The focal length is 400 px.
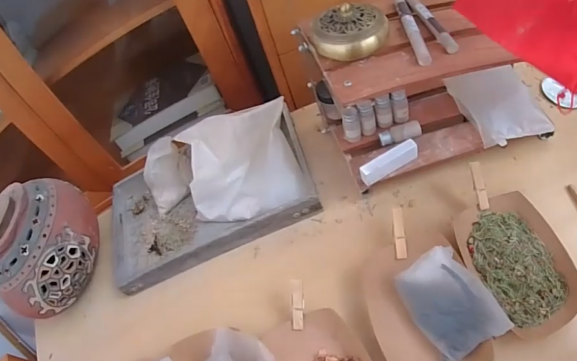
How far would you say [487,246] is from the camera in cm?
41.3

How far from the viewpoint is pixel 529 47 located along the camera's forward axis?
0.939ft

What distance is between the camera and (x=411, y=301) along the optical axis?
0.393 metres

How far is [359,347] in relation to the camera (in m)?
0.390

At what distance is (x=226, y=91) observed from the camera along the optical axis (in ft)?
2.666

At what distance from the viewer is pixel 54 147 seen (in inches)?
28.48

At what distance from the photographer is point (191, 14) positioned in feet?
2.072

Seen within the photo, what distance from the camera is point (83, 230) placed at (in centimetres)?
52.5

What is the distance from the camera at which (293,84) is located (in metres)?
0.762

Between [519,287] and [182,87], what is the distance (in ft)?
2.522

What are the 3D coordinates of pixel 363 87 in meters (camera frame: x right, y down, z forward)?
(0.066, -0.089, 0.366)

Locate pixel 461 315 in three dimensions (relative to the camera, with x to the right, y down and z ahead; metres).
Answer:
(0.173, 0.135, 0.356)

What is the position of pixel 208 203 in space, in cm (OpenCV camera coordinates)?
(-10.9, 2.8, 53.4)
